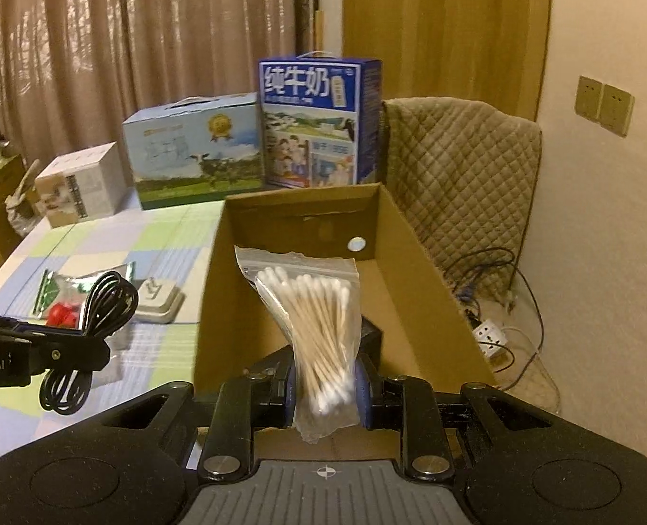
**Question:** The quilted chair near [465, 175] is how far from the camera in centimetres? A rough figure will do. Digits only.
**Answer:** 76

**Question:** Out of the cardboard box near [212, 281] and pixel [335, 62], which is closer in?
**Answer:** cardboard box near [212, 281]

**Question:** Taking pixel [616, 135] as the reference, how far behind it is pixel [276, 41] in depth in centimetres? A rough figure will do. Digits only.
**Answer:** 78

**Question:** Estimate, in the real 3D scene, the distance from the cardboard box near [212, 281] to pixel [276, 41]. (in centimetres) A rough figure will do. Digits only.
**Answer:** 131

**Question:** Work out which of pixel [459, 366] and pixel [447, 195] is closer to the camera.
**Answer:** pixel [459, 366]

